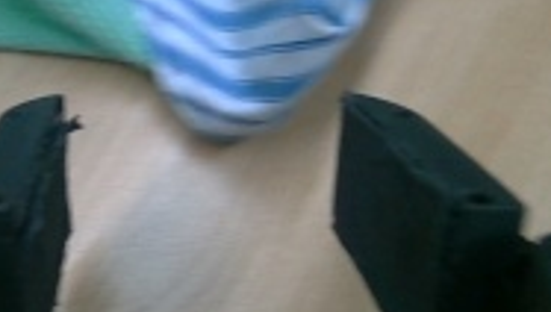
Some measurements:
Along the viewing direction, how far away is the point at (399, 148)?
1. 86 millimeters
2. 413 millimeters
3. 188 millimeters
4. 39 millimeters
1.
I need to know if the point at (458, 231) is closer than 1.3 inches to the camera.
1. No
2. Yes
1.
